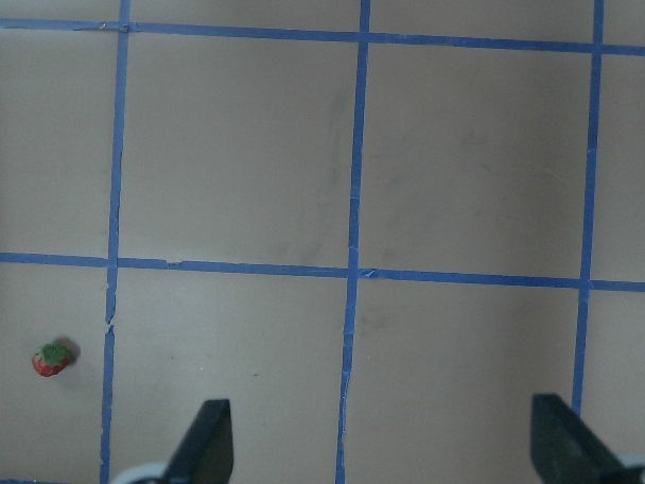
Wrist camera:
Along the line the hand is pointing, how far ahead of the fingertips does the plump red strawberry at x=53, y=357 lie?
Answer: approximately 309 millimetres
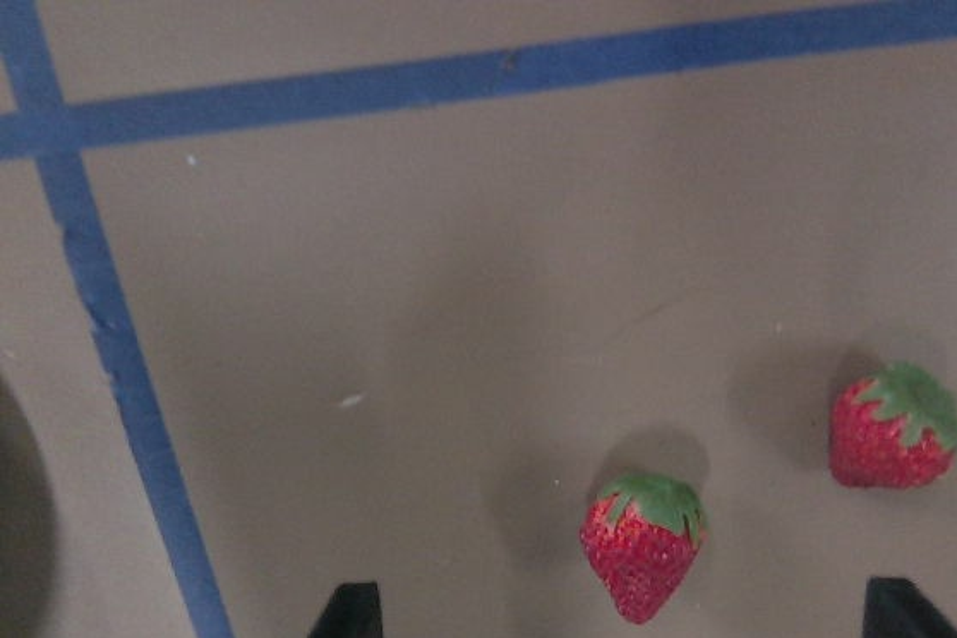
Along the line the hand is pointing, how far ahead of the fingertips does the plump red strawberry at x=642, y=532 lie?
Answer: approximately 38 millimetres
